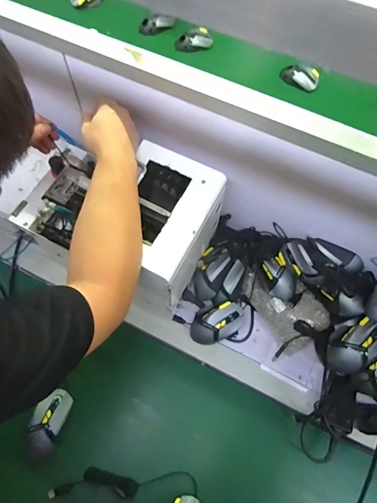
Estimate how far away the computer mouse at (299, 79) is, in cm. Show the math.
Endpoints: (281, 69), (318, 84)
Physical size ~ 11.9 cm
Size in the image = sqrt((318 - 281)**2 + (84 - 69)**2) = 40 px
Focal length ~ 350 px
Depth = focal length * physical size / size in the image = 350 * 11.9 / 40 = 104.1 cm
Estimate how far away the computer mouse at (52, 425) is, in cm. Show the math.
Endpoints: (62, 389), (31, 460)
Physical size ~ 15.0 cm
Size in the image = sqrt((62 - 31)**2 + (460 - 389)**2) = 77 px
Depth = focal length * physical size / size in the image = 350 * 15.0 / 77 = 68.2 cm
